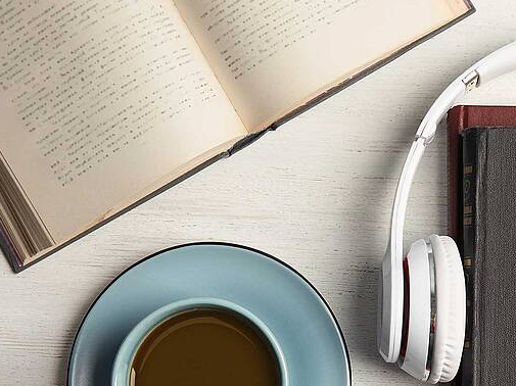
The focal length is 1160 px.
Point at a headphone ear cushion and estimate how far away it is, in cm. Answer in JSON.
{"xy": [448, 309], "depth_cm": 55.5}
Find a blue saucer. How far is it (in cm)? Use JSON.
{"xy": [293, 337], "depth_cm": 59.1}
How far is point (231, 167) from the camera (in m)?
0.609
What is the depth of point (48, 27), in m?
0.571
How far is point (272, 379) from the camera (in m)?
0.576
